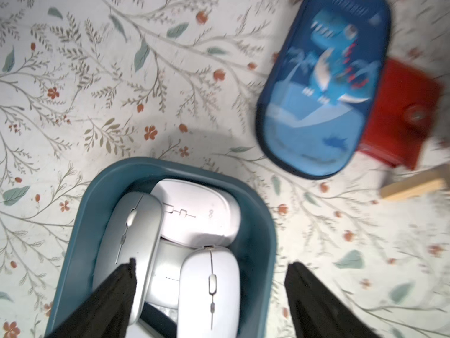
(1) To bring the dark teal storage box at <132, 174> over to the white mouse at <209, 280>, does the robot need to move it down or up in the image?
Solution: down
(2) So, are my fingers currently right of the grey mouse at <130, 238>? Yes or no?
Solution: yes
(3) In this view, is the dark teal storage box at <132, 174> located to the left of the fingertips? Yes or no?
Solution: yes
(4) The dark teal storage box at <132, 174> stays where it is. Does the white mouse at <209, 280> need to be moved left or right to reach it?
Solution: left
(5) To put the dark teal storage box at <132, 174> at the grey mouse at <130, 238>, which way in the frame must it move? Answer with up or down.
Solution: down
